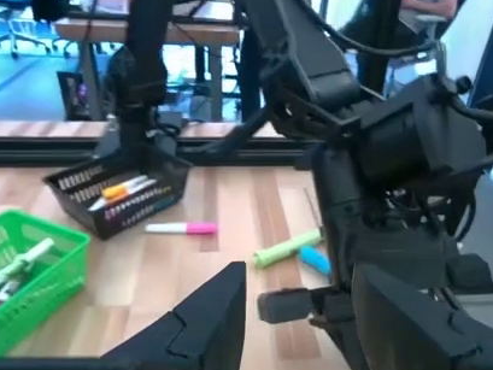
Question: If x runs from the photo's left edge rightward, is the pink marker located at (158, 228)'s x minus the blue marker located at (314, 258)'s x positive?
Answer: no

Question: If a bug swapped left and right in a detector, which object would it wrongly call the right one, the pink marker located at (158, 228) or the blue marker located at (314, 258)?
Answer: the pink marker

